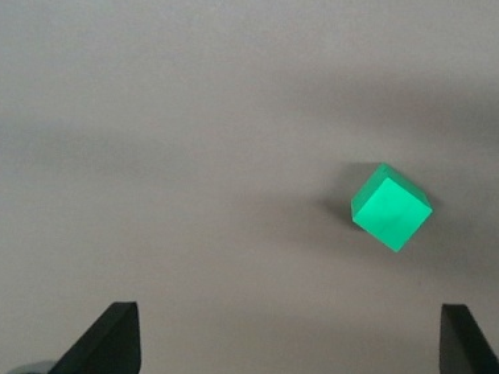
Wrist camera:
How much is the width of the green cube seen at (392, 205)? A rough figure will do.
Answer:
42 mm
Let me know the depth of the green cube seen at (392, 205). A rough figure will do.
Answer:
294 mm
